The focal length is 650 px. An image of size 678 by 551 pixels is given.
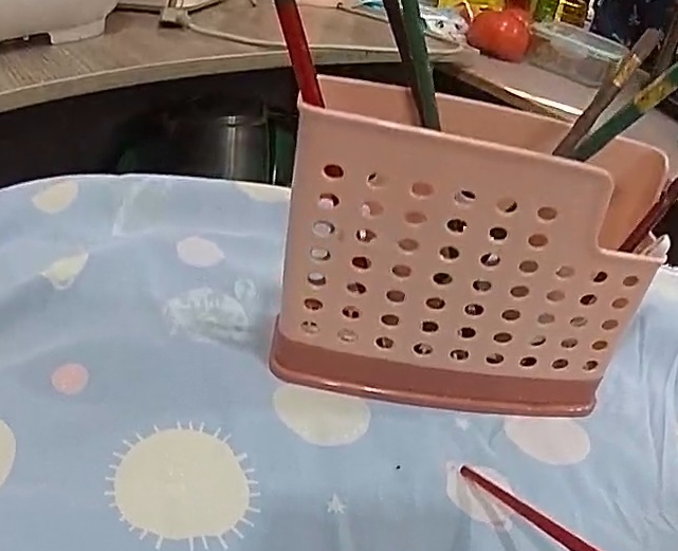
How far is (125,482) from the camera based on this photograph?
268 mm

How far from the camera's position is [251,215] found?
0.446m

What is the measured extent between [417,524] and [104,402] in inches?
6.43

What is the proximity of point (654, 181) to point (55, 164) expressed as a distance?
31.61 inches

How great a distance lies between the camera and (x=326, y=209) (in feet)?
0.960

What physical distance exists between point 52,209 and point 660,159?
0.383 metres

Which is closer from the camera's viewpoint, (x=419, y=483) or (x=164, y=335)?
(x=419, y=483)

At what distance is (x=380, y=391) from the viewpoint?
337mm

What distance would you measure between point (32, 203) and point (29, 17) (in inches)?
11.69

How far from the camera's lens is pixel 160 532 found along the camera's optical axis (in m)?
0.250

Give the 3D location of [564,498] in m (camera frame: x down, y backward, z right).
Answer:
(0.107, -0.294, 0.111)

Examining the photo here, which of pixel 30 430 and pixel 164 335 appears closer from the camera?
pixel 30 430

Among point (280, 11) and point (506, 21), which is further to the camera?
point (506, 21)

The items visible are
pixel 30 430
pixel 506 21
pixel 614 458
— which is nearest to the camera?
pixel 30 430

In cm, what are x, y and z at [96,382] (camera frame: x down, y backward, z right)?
(5.0, -31.5, -12.5)

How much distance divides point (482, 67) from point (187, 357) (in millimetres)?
716

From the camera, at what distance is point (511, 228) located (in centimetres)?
28.6

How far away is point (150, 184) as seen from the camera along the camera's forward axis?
460 millimetres

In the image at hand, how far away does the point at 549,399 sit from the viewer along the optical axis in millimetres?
343

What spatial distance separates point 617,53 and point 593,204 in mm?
805

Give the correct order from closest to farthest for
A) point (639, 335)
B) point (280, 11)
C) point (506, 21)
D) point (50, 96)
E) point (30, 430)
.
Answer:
point (280, 11)
point (30, 430)
point (639, 335)
point (50, 96)
point (506, 21)

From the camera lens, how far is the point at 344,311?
32.1cm

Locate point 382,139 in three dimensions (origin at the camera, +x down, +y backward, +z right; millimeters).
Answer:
(-57, -268, 17)
